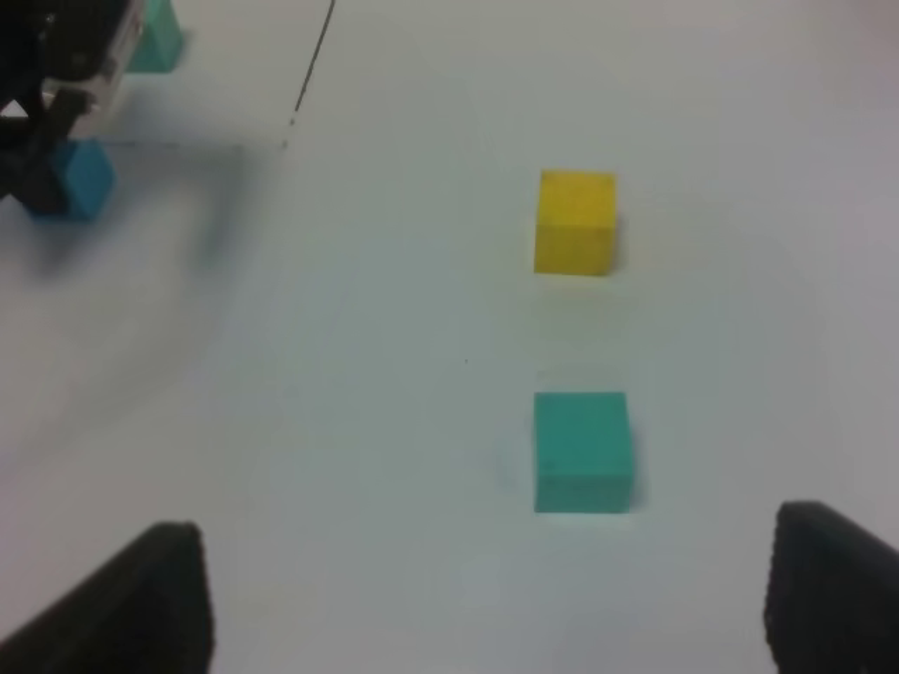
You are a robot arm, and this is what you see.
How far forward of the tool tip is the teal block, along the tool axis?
0.215 metres
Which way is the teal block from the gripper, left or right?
right
